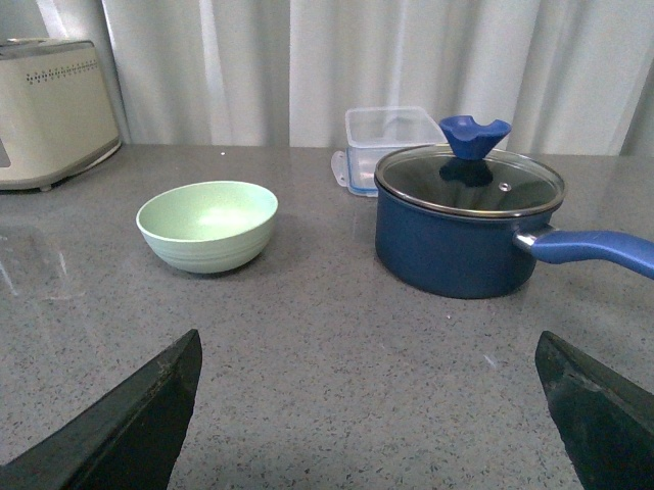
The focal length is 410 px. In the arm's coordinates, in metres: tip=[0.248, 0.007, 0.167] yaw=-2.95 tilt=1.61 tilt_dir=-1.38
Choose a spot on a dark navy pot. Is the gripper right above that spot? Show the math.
Dark navy pot: at (469, 218)
Where the gripper would land: below the picture
Gap right in the picture ≈ 0.095 m
Gap up in the picture ≈ 0.202 m
Picture right, in the arm's axes = (cos(yaw), sin(yaw)) = (cos(-2.95), sin(-2.95)) = (-0.982, -0.190)
Picture up, in the arm's axes = (-sin(yaw), cos(yaw)) = (0.190, -0.982)
Move = gap right × picture right + gap up × picture up = 0.095 × (-0.982, -0.190) + 0.202 × (0.190, -0.982) = (-0.055, -0.216) m
Target = tip + move = (0.248, 0.007) + (-0.055, -0.216) = (0.193, -0.209) m
Length of the move = √((-0.055)² + (-0.216)²) = 0.223 m
Lined up (within 0.02 m)? 0.223 ≥ 0.02, so no
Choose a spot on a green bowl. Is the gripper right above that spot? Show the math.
Green bowl: at (206, 226)
Where the gripper would land: below the picture
Gap right in the picture ≈ -0.145 m
Gap up in the picture ≈ 0.328 m
Picture right, in the arm's axes = (cos(yaw), sin(yaw)) = (cos(-2.95), sin(-2.95)) = (-0.982, -0.190)
Picture up, in the arm's axes = (-sin(yaw), cos(yaw)) = (0.190, -0.982)
Move = gap right × picture right + gap up × picture up = -0.145 × (-0.982, -0.190) + 0.328 × (0.190, -0.982) = (0.205, -0.295) m
Target = tip + move = (0.248, 0.007) + (0.205, -0.295) = (0.453, -0.288) m
Length of the move = √(0.205² + (-0.295)²) = 0.359 m
Lined up (within 0.02 m)? 0.359 ≥ 0.02, so no
